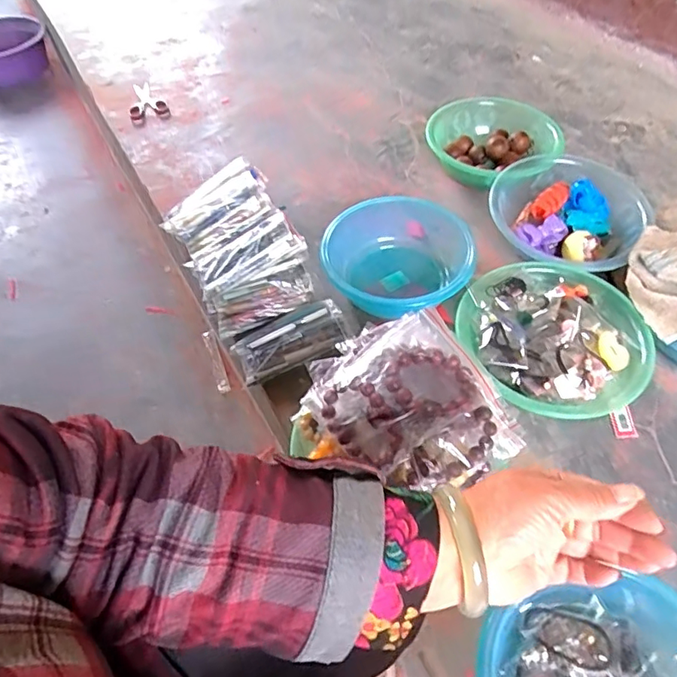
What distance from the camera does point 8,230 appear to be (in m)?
1.250

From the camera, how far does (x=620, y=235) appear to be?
814 millimetres

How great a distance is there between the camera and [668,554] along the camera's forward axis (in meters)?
0.305

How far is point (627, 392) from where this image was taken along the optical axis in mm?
624

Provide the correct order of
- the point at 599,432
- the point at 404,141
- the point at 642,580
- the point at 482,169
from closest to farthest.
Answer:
1. the point at 642,580
2. the point at 599,432
3. the point at 482,169
4. the point at 404,141

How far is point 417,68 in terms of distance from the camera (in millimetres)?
1177

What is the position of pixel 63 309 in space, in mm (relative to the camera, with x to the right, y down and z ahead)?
(-611, -65, 1135)

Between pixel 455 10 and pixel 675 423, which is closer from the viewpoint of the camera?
pixel 675 423

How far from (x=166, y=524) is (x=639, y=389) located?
0.569 meters

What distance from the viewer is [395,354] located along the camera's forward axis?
52.2cm

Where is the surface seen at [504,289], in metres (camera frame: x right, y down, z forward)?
(0.228, -0.067, 0.710)

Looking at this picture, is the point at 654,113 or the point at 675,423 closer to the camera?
the point at 675,423

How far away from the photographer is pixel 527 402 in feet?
2.062

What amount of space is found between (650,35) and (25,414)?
1482 mm

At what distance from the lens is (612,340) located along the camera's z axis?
660 millimetres

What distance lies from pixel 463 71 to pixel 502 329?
2.571 ft

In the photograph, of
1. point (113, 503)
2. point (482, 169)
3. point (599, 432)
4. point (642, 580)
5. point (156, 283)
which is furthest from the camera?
point (156, 283)

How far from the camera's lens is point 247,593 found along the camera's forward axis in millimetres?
276

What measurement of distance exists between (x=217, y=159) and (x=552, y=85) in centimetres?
75.8

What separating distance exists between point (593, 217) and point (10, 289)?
1.187 meters

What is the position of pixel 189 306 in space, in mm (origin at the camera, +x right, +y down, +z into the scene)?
(-312, -68, 1078)

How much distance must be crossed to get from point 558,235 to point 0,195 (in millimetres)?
1414

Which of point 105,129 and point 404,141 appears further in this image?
point 105,129
